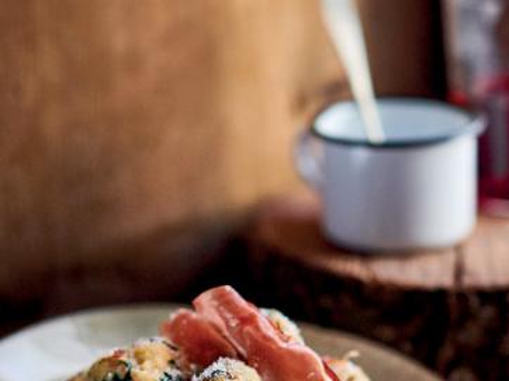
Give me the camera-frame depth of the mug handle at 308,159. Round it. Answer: around 44 in
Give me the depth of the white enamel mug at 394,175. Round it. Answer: around 42 in
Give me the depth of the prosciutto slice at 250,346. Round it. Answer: around 35 in
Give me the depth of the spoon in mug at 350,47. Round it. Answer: around 44 in
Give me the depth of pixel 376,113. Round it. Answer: around 44 in
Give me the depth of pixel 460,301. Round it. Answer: around 40 in
